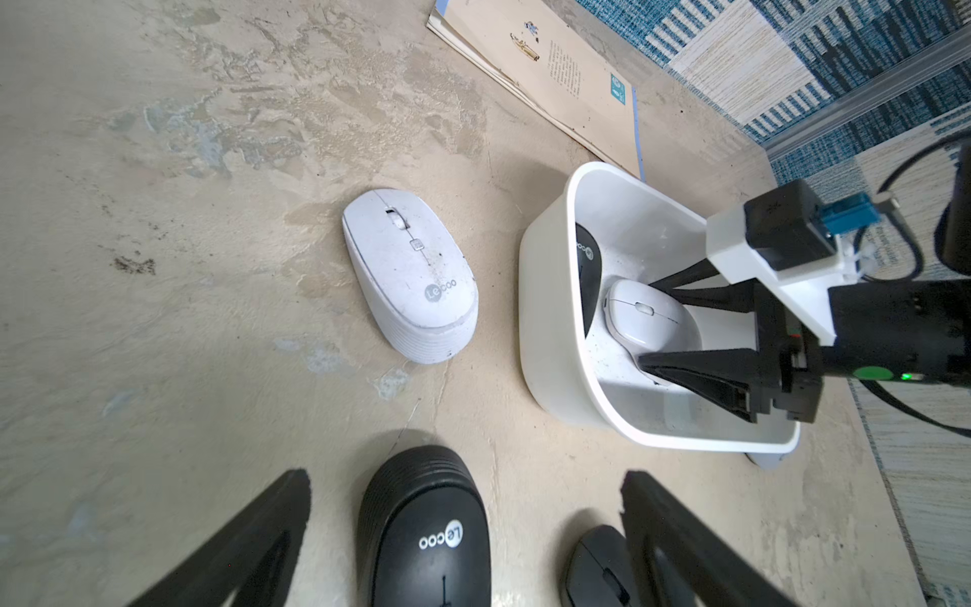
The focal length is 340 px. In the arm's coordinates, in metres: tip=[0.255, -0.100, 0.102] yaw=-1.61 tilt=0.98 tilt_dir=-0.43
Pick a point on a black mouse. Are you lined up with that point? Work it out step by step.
Black mouse: at (423, 527)
Spot straight below the gripper: (391, 474)
Offset right in the image: about 0.012 m
Offset up in the image: about -0.019 m
Image right, in the arm's axes = (cos(yaw), sin(yaw)) = (cos(-1.61), sin(-1.61)) = (-0.039, -0.999)
Image up, in the arm's axes = (-sin(yaw), cos(yaw)) = (0.999, -0.039)
Move = offset right * image right + offset up * image up = 0.012 * (-0.039, -0.999) + (-0.019) * (0.999, -0.039) = (-0.019, -0.011) m
New position = tip + move = (0.255, -0.100) + (-0.019, -0.011) = (0.236, -0.111) m
Distance to move = sqrt((-0.019)^2 + (-0.011)^2) = 0.022 m
Lined up (within 0.02 m)? 0.022 >= 0.02, so no
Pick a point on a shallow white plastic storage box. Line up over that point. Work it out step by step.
Shallow white plastic storage box: at (584, 380)
Spot straight below the gripper: (391, 474)
Offset right in the image: about 0.076 m
Offset up in the image: about 0.038 m
Image right, in the arm's axes = (cos(yaw), sin(yaw)) = (cos(-1.61), sin(-1.61)) = (-0.039, -0.999)
Image up, in the arm's axes = (-sin(yaw), cos(yaw)) = (0.999, -0.039)
Move = offset right * image right + offset up * image up = 0.076 * (-0.039, -0.999) + 0.038 * (0.999, -0.039) = (0.035, -0.077) m
New position = tip + move = (0.255, -0.100) + (0.035, -0.077) = (0.290, -0.177) m
Distance to move = sqrt(0.035^2 + (-0.077)^2) = 0.085 m
Already lined up (within 0.02 m)? 0.085 >= 0.02, so no
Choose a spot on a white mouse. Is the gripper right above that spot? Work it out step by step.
White mouse: at (649, 321)
Spot straight below the gripper: (391, 474)
Offset right in the image: about 0.198 m
Offset up in the image: about 0.098 m
Image right, in the arm's axes = (cos(yaw), sin(yaw)) = (cos(-1.61), sin(-1.61)) = (-0.039, -0.999)
Image up, in the arm's axes = (-sin(yaw), cos(yaw)) = (0.999, -0.039)
Move = offset right * image right + offset up * image up = 0.198 * (-0.039, -0.999) + 0.098 * (0.999, -0.039) = (0.090, -0.202) m
New position = tip + move = (0.255, -0.100) + (0.090, -0.202) = (0.345, -0.302) m
Distance to move = sqrt(0.090^2 + (-0.202)^2) = 0.221 m
Lined up (within 0.02 m)? 0.221 >= 0.02, so no
